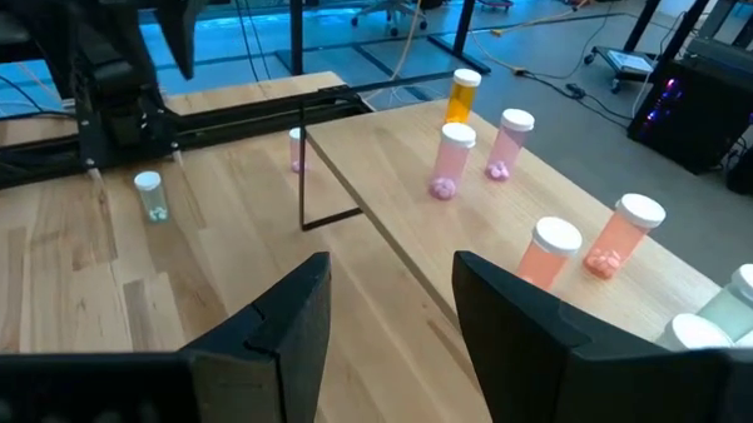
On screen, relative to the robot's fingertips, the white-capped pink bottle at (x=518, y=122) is higher.
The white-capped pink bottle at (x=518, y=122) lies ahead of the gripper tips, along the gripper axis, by 241 millimetres.
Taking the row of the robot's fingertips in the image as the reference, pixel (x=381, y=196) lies above it.
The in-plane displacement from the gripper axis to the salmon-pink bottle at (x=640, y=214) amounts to 166 millimetres to the right and 43 millimetres down.
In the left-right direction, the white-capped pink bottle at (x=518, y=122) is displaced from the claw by 121 millimetres to the right.
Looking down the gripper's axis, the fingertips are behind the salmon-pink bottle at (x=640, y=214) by 137 millimetres.
